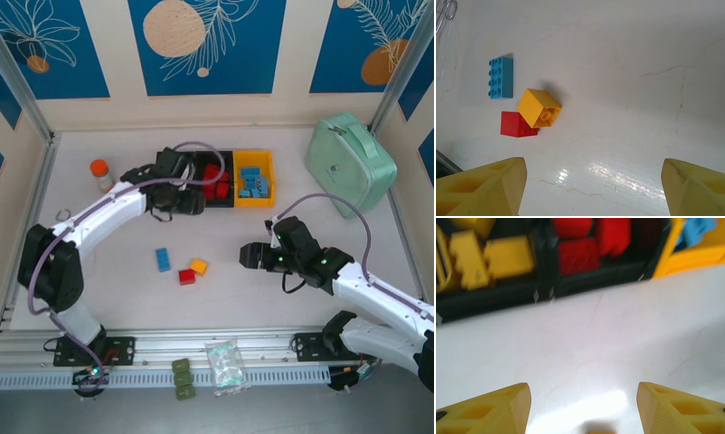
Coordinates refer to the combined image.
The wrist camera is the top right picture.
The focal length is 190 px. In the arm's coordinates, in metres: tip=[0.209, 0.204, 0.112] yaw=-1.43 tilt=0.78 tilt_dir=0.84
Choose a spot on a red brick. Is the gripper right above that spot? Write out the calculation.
Red brick: at (516, 125)
Going straight down, the gripper lands at: (651, 144)
Offset right in the image ≈ -0.155 m
Offset up in the image ≈ 0.016 m
Image right, in the arm's axes = (cos(yaw), sin(yaw)) = (cos(-1.43), sin(-1.43)) = (0.140, -0.990)
Image up, in the arm's axes = (-sin(yaw), cos(yaw)) = (0.990, 0.140)
Move = offset right * image right + offset up * image up = -0.155 * (0.140, -0.990) + 0.016 * (0.990, 0.140) = (-0.006, 0.156) m
Target = tip + move = (0.209, 0.204) + (-0.006, 0.156) = (0.203, 0.360) m
Length of the move = sqrt((-0.006)^2 + 0.156^2) = 0.156 m
Lined up (within 0.02 m)? 0.156 >= 0.02, so no
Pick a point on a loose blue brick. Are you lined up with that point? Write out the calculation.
Loose blue brick: at (501, 77)
Going straight down, the gripper lands at: (651, 144)
Offset right in the image ≈ -0.214 m
Offset up in the image ≈ 0.085 m
Image right, in the arm's axes = (cos(yaw), sin(yaw)) = (cos(-1.43), sin(-1.43)) = (0.140, -0.990)
Image up, in the arm's axes = (-sin(yaw), cos(yaw)) = (0.990, 0.140)
Move = offset right * image right + offset up * image up = -0.214 * (0.140, -0.990) + 0.085 * (0.990, 0.140) = (0.054, 0.224) m
Target = tip + move = (0.209, 0.204) + (0.054, 0.224) = (0.263, 0.428) m
Length of the move = sqrt(0.054^2 + 0.224^2) = 0.230 m
Lined up (within 0.02 m)? 0.230 >= 0.02, so no
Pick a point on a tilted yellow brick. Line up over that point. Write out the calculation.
Tilted yellow brick: at (539, 108)
Going straight down, the gripper lands at: (651, 144)
Offset right in the image ≈ -0.115 m
Offset up in the image ≈ 0.036 m
Image right, in the arm's axes = (cos(yaw), sin(yaw)) = (cos(-1.43), sin(-1.43)) = (0.140, -0.990)
Image up, in the arm's axes = (-sin(yaw), cos(yaw)) = (0.990, 0.140)
Move = offset right * image right + offset up * image up = -0.115 * (0.140, -0.990) + 0.036 * (0.990, 0.140) = (0.020, 0.119) m
Target = tip + move = (0.209, 0.204) + (0.020, 0.119) = (0.229, 0.323) m
Length of the move = sqrt(0.020^2 + 0.119^2) = 0.121 m
Lined up before the move (within 0.02 m)? 0.121 >= 0.02, so no
